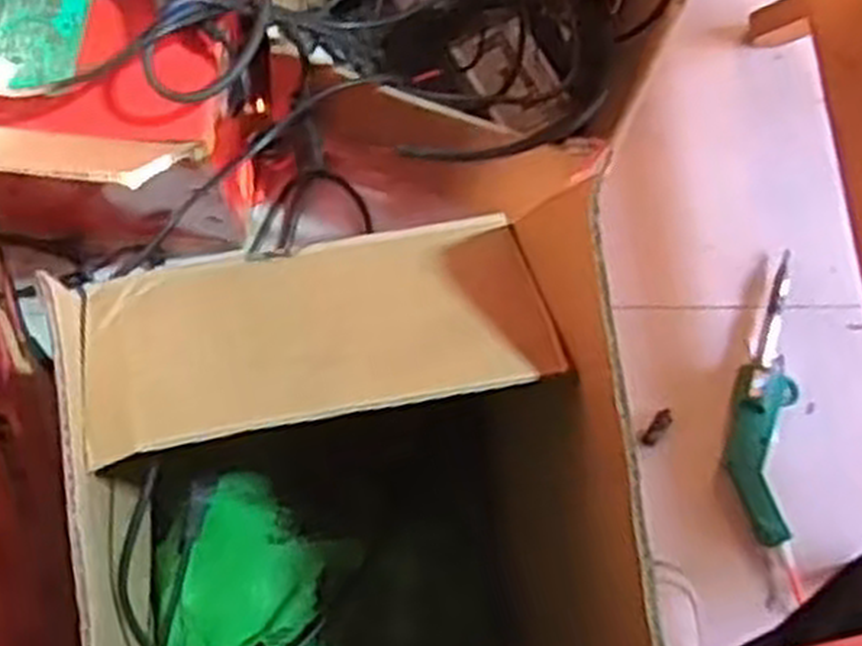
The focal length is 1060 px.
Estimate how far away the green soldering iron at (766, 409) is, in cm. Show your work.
Edge pixels: (779, 258), (791, 606)
Actual size across the view ~ 27.2 cm
Size in the image = sqrt((791 - 779)**2 + (606 - 258)**2) = 348 px
Distance = focal length * actual size / size in the image = 1060 * 27.2 / 348 = 82.9 cm
